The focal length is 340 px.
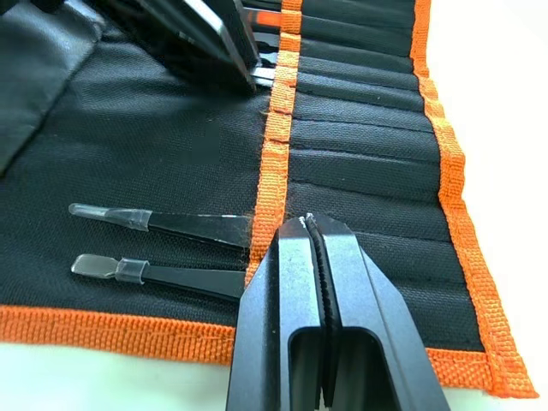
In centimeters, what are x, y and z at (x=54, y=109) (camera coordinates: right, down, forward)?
(-8.8, -3.7, 13.2)

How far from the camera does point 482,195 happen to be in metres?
0.132

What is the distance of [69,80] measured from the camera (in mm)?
140

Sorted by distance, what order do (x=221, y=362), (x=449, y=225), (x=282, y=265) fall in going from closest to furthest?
(x=282, y=265), (x=221, y=362), (x=449, y=225)

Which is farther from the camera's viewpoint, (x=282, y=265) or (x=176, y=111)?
(x=176, y=111)

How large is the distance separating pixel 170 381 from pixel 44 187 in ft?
0.250

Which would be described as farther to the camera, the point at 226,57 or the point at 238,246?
the point at 226,57

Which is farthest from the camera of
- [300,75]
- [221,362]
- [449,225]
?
[300,75]

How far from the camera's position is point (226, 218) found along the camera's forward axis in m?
0.108

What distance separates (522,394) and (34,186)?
0.521 feet

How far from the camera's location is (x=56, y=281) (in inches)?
3.76

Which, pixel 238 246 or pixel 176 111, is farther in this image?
pixel 176 111

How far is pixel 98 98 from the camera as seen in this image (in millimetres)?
136

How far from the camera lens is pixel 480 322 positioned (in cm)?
9.8

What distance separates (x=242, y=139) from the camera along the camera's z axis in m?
0.128

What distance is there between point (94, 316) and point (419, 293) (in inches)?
3.65

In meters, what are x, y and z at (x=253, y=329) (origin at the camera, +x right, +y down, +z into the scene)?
(-0.004, 0.022, 0.059)

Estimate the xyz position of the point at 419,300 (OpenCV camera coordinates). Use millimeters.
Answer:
(43, 29, 99)

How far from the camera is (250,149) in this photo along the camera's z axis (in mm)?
126

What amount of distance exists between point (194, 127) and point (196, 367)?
3.38 inches

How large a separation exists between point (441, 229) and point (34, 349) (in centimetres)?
12.8

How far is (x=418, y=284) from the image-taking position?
102 millimetres

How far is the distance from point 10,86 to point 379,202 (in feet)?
0.468
